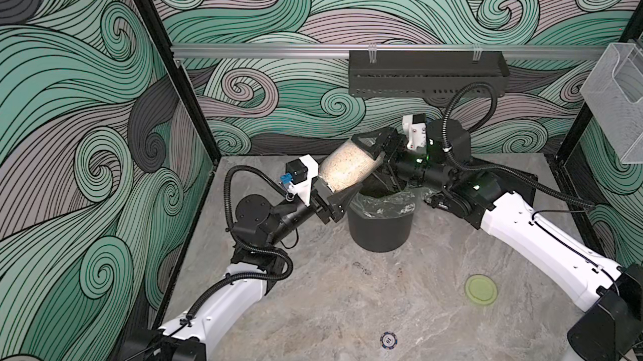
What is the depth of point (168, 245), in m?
1.00
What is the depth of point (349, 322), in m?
0.88
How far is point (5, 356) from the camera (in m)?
0.56
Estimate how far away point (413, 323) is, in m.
0.88
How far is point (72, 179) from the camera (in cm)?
68.5
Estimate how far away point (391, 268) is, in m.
0.97
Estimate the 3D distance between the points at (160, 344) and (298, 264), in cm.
54.7
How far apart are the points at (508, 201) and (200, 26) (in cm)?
87.3
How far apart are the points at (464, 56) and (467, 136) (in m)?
0.50
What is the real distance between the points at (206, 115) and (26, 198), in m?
0.60
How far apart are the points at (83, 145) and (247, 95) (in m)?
0.47
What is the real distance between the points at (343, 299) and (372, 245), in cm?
16.9
